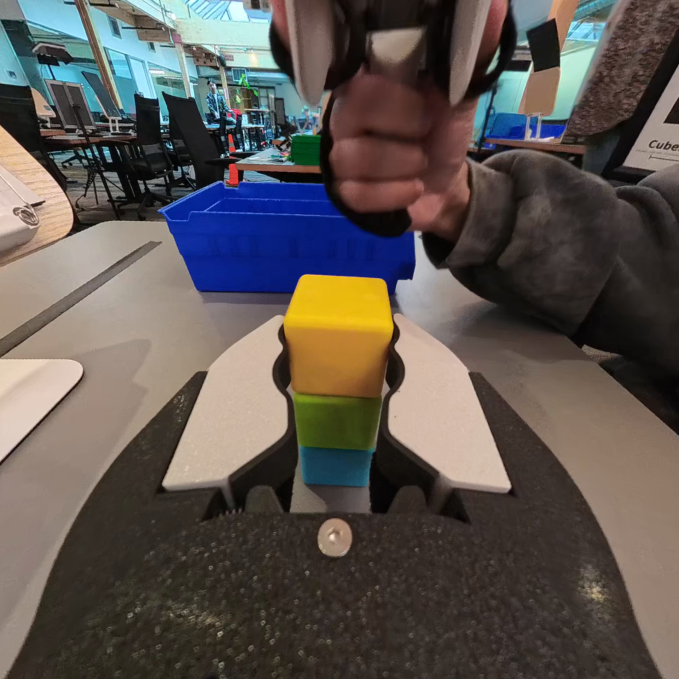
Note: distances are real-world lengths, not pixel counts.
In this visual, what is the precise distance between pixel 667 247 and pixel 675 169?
0.262ft

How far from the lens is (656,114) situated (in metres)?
0.49

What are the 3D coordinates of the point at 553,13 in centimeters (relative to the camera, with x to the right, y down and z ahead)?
(215.4, -328.2, 286.6)

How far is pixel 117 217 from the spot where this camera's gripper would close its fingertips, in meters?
3.79

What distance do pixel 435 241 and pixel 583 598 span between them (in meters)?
0.28

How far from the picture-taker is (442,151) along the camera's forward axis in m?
0.18

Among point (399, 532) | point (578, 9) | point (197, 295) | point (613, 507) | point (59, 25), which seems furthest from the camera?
point (59, 25)

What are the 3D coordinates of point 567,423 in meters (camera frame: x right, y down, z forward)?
(0.181, 0.067, 0.226)

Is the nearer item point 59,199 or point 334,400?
point 334,400

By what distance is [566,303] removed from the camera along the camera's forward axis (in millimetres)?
275

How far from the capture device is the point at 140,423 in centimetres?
21.4

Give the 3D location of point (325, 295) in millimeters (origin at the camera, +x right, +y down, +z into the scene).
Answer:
(-6, -18, 120)

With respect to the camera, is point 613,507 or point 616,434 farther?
point 616,434

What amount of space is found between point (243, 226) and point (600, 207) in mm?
336

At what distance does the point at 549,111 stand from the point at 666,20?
135.4cm

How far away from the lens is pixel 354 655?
0.123 ft

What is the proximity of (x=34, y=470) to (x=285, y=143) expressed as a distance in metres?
2.48

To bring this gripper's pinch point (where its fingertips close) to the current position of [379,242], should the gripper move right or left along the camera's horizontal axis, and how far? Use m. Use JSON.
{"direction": "right", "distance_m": 0.047}

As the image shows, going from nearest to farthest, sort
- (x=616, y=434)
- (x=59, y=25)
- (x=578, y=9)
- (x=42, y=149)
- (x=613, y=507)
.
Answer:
1. (x=613, y=507)
2. (x=616, y=434)
3. (x=42, y=149)
4. (x=578, y=9)
5. (x=59, y=25)

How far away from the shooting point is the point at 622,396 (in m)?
0.25

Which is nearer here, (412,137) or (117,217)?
(412,137)

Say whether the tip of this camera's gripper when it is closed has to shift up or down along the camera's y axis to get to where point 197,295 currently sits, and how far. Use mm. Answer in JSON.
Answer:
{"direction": "up", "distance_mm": 49}

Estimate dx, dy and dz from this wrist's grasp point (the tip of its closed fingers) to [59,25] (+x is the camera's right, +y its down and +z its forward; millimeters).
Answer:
(-4854, -5435, 4804)

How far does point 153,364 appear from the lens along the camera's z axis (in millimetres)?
266

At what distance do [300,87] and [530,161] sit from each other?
0.723 feet

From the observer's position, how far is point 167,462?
6.5cm

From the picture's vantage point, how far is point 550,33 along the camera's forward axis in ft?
5.36
